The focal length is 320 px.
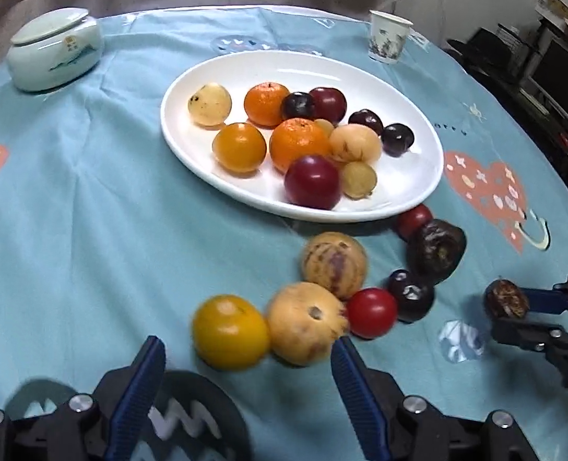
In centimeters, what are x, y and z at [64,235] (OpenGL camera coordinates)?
(-15.0, -0.1, -18.4)

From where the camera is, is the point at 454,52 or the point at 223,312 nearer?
the point at 223,312

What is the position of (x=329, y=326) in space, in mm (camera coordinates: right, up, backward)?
(24, -48, -157)

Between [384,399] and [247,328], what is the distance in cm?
8.1

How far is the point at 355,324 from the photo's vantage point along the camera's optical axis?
177 mm

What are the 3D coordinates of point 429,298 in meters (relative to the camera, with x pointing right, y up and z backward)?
(0.096, -0.042, -0.191)

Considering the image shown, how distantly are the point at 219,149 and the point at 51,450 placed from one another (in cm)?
20.6

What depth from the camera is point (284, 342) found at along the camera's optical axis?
0.153 meters

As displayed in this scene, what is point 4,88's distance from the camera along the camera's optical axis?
278 mm

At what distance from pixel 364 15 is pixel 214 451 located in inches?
51.51

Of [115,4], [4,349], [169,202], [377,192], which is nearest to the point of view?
[4,349]

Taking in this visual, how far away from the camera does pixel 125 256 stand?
186mm

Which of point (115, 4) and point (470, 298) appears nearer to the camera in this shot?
point (470, 298)

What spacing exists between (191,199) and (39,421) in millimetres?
183

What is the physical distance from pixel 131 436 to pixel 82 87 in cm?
37.2

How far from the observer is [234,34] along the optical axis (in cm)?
42.5

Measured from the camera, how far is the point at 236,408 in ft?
0.455

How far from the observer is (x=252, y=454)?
0.133 metres

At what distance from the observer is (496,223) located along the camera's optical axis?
0.921 ft

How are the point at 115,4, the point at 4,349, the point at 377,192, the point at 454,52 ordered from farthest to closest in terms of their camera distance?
the point at 454,52
the point at 115,4
the point at 377,192
the point at 4,349

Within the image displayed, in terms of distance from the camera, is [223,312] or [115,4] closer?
[223,312]

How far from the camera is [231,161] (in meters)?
0.221

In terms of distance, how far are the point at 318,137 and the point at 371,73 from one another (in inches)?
10.64
